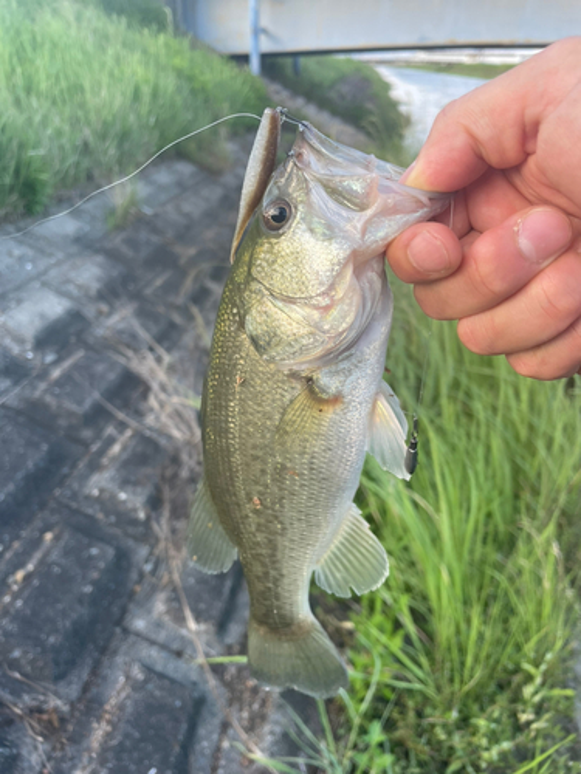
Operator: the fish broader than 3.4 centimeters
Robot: Yes.
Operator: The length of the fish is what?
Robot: 23.5 centimeters.
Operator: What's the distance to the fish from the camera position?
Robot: 23.2 centimeters.
